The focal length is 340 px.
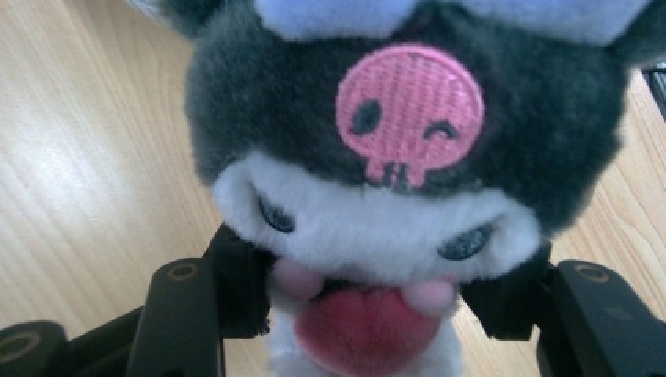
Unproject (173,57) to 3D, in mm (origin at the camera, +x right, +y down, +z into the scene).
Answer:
(-94, -78, 201)

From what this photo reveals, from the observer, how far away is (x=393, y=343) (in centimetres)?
6.8

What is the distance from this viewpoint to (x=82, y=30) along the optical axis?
0.197 metres

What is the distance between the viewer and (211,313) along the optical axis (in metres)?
0.058

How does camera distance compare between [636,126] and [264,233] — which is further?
[636,126]

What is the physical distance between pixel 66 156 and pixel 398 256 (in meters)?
0.218

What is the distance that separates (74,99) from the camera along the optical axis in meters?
0.198

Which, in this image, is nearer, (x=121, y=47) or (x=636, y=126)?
(x=121, y=47)

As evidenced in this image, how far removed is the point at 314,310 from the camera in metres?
0.074

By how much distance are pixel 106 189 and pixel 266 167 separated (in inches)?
7.29

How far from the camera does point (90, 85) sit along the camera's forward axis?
0.199 m

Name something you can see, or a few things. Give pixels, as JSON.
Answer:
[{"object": "plush toy", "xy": [393, 165]}]

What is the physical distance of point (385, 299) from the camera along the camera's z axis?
7.2 cm

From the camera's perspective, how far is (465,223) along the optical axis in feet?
0.210

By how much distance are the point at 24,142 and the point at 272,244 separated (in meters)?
0.212

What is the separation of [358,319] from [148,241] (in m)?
0.180

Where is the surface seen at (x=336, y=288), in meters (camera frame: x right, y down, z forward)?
(0.001, 0.022, 0.074)

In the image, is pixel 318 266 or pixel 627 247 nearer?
pixel 318 266
